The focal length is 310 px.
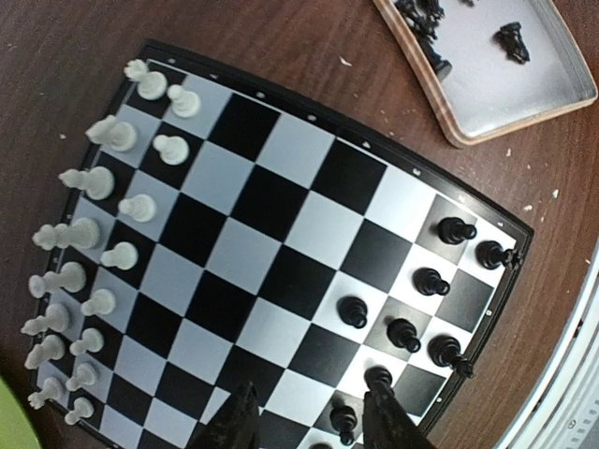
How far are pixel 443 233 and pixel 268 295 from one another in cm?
10.1

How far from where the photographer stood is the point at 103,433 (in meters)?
0.167

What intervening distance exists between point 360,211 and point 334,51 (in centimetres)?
10.6

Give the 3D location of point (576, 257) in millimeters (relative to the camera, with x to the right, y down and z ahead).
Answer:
(211, 19, 187)

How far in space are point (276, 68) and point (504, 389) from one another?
0.279 meters

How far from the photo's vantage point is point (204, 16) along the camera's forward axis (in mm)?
175

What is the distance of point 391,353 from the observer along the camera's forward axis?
16.8 centimetres

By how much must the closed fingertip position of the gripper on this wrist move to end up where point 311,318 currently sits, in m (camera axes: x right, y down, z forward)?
(0.001, -0.007, 0.073)

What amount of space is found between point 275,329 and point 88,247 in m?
0.122

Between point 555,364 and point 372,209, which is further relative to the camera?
point 555,364

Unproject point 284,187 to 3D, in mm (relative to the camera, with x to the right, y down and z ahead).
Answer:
(-13, -24, 164)

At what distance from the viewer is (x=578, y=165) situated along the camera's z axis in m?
0.185

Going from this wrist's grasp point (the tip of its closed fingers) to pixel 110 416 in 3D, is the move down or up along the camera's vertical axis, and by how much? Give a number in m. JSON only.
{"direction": "down", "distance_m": 0.076}

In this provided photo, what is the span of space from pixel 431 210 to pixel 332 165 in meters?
0.061

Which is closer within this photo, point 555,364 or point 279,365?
point 279,365

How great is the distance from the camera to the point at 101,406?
0.166 metres

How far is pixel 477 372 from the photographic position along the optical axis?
187 mm

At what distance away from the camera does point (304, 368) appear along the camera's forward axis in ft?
0.547

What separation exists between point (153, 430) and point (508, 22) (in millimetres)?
403

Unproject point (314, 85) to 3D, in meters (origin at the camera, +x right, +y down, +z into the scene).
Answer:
(0.004, -0.091, 0.179)

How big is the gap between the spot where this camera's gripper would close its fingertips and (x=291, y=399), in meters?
0.087

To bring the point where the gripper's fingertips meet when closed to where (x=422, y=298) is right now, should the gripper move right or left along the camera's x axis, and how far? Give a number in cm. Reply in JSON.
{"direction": "right", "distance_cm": 6.3}

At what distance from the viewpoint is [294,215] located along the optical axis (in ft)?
0.540

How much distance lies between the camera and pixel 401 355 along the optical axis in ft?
0.551
